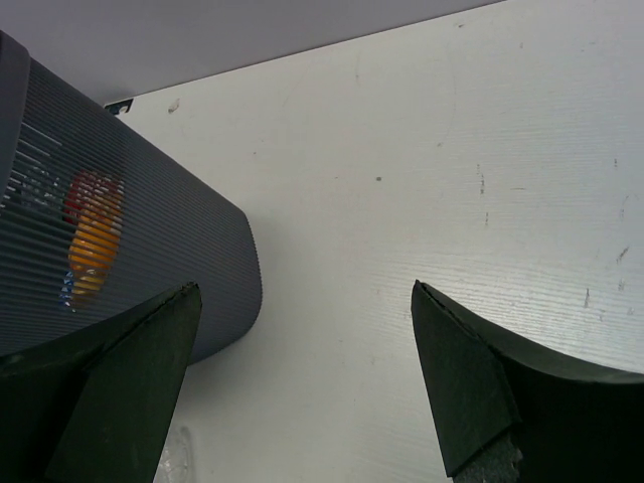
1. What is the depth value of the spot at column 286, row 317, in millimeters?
441 millimeters
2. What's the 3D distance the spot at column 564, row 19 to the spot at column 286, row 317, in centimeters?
42.1 centimeters
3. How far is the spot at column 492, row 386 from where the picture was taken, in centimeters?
8.1 centimeters
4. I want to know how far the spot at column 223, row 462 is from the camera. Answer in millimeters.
419 millimeters
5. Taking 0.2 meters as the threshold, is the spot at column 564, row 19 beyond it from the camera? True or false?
True
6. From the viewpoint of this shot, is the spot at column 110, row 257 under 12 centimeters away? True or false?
False
